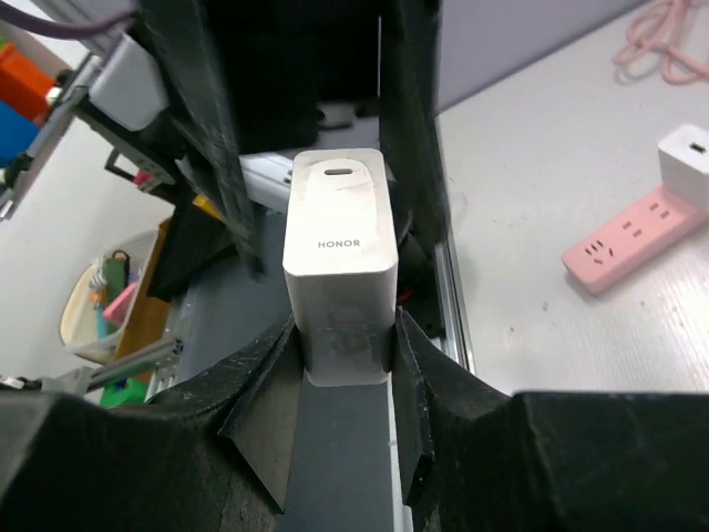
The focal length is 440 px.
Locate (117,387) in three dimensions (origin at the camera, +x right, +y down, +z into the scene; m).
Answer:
(-0.466, 0.235, 0.819)

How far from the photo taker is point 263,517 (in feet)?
0.30

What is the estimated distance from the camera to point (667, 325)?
0.37 m

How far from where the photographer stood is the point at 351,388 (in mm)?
521

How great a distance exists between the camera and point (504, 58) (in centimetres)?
64.0

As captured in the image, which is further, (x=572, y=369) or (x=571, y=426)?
(x=572, y=369)

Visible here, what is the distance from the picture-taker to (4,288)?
156.6 centimetres

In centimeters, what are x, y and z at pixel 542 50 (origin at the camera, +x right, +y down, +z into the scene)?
(26.2, -31.1, 63.0)

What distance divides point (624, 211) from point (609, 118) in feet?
0.54

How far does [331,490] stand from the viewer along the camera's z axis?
46.6 centimetres

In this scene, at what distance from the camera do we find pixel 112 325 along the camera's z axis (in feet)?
3.74

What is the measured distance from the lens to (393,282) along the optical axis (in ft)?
0.36

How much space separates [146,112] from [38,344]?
4.348 feet

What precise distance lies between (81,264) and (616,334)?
1674 mm

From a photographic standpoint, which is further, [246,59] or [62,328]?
[62,328]

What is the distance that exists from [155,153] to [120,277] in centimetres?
88.4

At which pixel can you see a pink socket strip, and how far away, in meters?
(637, 238), 0.393 meters

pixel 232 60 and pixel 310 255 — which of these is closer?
pixel 310 255
